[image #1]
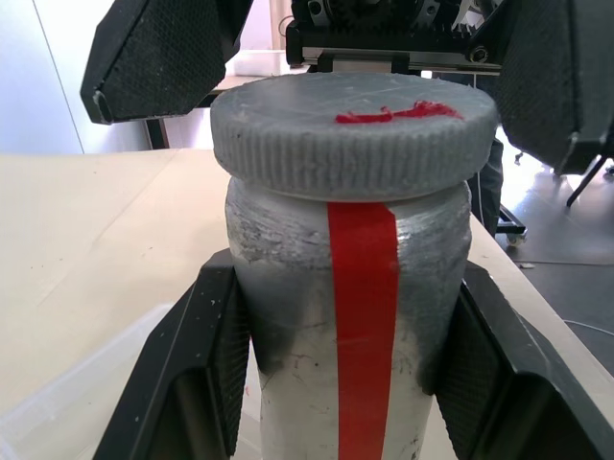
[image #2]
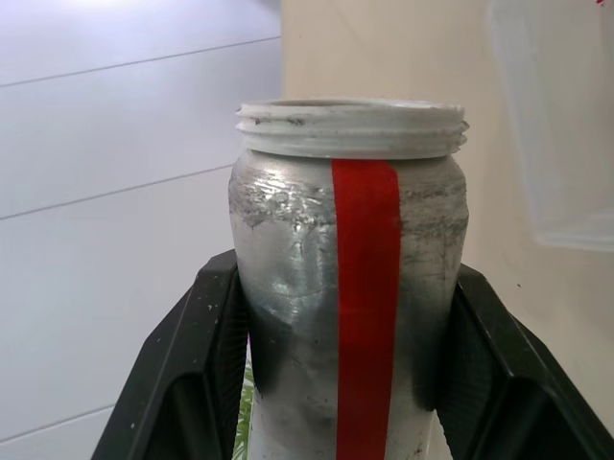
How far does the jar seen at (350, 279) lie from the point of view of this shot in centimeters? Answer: Close to 6.1 cm.
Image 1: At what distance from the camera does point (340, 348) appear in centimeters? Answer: Estimated at 6.4 cm.
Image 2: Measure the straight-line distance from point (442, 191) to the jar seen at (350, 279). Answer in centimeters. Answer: ~2.1 cm
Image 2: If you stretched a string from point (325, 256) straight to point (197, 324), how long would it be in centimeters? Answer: That's roughly 2.5 cm.
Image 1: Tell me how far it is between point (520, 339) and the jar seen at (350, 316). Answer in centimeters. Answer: Estimated: 2.8 cm.
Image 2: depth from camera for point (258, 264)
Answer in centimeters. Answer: Looks like 6.7 cm.
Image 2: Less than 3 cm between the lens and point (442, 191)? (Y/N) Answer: N
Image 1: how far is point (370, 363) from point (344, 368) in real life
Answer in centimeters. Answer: 0.5 cm
